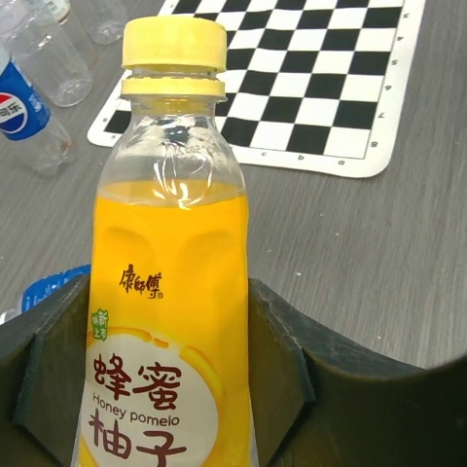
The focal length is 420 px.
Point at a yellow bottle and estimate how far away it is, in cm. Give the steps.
Location: (164, 406)
Edge pixels: (93, 241), (246, 241)
Size in pixels = 246 − 93 = 153 px
Actual size ≈ 4.5 cm
Distance from the camera = focal length × actual size ÷ size in pixels = 420 × 4.5 ÷ 153 = 12.4 cm
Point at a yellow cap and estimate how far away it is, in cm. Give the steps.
Location: (167, 39)
Edge pixels: (124, 41), (226, 44)
Size in pixels = √((226 − 124)² + (44 − 41)²) = 102 px
Actual size ≈ 2.8 cm
Distance from the camera = focal length × actual size ÷ size in pixels = 420 × 2.8 ÷ 102 = 11.5 cm
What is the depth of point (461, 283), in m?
0.314
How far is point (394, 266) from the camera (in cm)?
33.5
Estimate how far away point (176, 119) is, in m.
0.115
